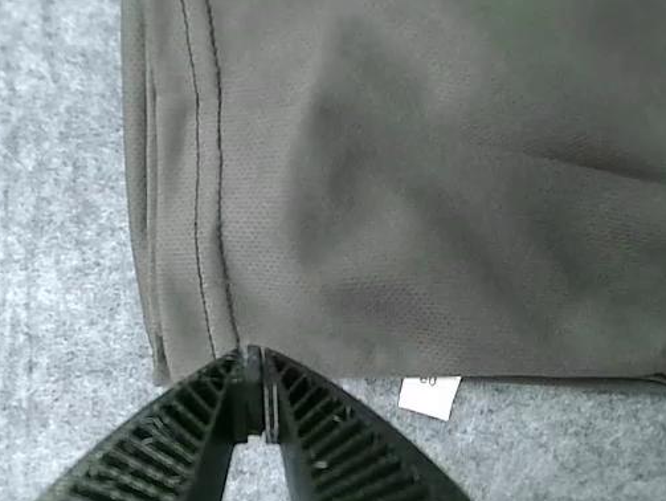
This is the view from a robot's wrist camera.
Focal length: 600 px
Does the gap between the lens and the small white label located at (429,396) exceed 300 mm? No
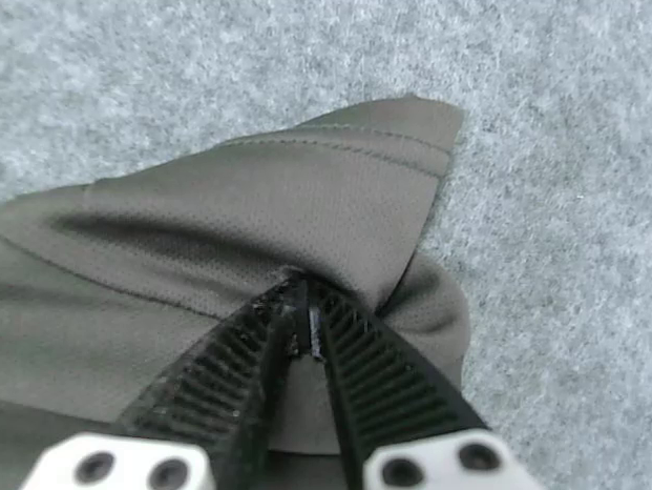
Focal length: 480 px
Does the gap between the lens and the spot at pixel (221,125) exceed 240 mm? No
